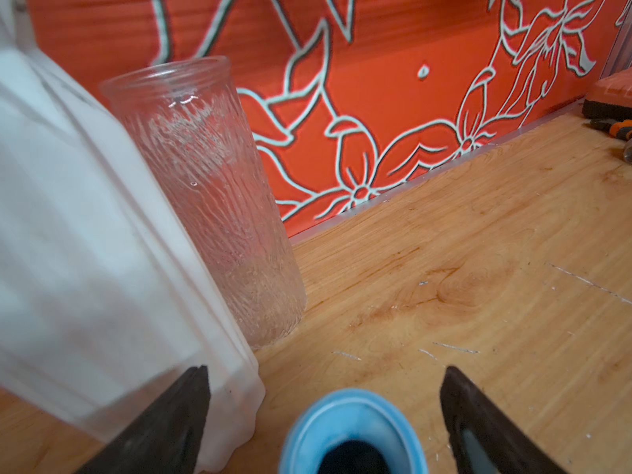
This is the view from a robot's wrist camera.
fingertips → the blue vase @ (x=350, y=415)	1.6 centimetres
